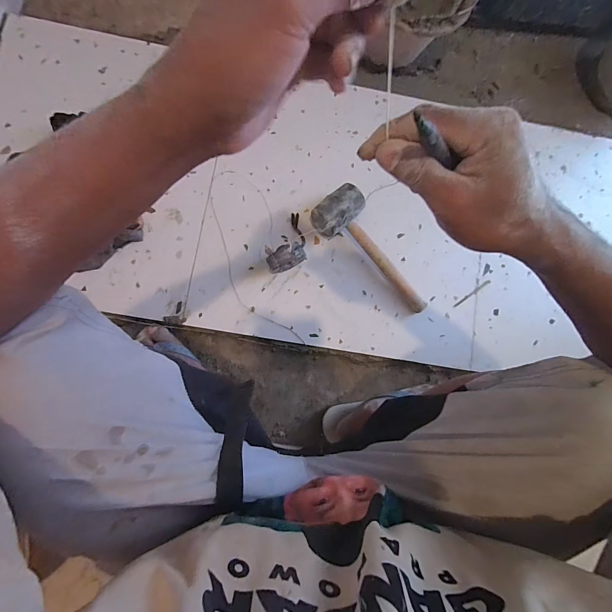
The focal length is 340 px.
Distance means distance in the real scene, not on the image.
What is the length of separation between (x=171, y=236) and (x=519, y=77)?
3.145 feet

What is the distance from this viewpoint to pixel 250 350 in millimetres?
706

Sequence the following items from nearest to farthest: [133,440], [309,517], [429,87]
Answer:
[133,440] < [309,517] < [429,87]

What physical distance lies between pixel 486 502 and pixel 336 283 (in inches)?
19.14

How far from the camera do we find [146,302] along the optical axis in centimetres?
68.1

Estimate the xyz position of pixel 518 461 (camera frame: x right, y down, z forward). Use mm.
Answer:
(177, 129, 284)

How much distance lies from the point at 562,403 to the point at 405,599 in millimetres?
191

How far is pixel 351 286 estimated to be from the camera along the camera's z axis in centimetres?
72.1

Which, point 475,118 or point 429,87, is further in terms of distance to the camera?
point 429,87

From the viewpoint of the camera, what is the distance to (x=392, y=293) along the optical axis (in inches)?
28.58

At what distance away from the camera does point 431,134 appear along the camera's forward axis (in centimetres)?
18.6

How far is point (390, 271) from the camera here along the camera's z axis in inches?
27.37

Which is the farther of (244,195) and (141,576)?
(244,195)

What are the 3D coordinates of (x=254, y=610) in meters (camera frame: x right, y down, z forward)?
(-0.029, 0.172, 0.192)

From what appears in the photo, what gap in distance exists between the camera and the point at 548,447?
0.888 feet

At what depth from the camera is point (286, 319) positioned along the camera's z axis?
70.2cm

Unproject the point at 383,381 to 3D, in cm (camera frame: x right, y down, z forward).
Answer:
(16.4, 15.9, 71.7)

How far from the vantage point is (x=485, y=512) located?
293mm

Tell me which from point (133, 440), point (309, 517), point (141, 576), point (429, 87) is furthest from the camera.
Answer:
point (429, 87)

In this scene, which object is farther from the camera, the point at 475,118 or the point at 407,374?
the point at 407,374

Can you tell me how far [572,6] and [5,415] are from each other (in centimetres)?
126.2

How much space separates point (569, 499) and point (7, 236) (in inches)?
16.25

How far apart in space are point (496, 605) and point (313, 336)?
51.8 centimetres
